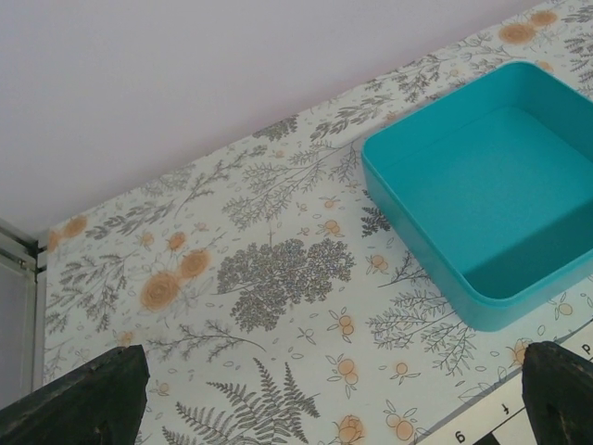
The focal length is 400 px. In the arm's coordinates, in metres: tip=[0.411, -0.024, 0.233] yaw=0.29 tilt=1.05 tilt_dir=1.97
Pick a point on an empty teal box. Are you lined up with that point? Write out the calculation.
Empty teal box: pixel (524, 185)
Going straight down, the gripper lands: below the image
Error right in the image: about 0.136 m
Error up in the image: about 0.206 m
Image right, in the arm's axes = (cos(yaw), sin(yaw)) = (cos(0.29), sin(0.29)) = (0.958, 0.286)
Image up, in the arm's axes = (-sin(yaw), cos(yaw)) = (-0.286, 0.958)
Move = error right * image right + error up * image up = 0.136 * (0.958, 0.286) + 0.206 * (-0.286, 0.958) = (0.071, 0.236) m
Goal = tip + move = (0.411, -0.024) + (0.071, 0.236) = (0.482, 0.212) m
Distance to move = sqrt(0.071^2 + 0.236^2) = 0.246 m
Lined up (within 0.02 m)? 0.246 >= 0.02, so no
